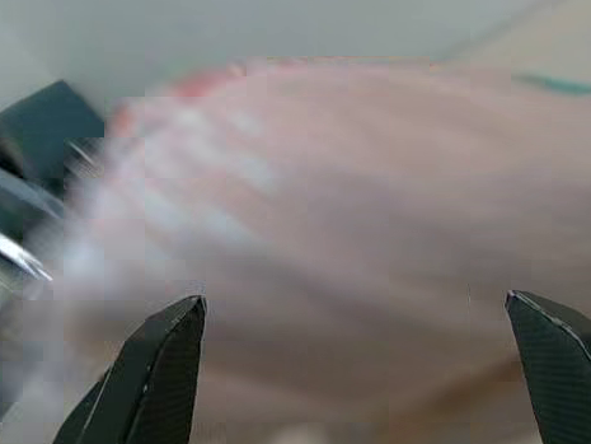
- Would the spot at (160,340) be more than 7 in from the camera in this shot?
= nope
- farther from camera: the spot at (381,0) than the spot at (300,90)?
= yep
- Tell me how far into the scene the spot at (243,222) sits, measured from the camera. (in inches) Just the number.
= 7.1
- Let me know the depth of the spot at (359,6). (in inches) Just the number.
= 34.2
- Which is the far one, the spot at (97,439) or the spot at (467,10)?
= spot at (467,10)
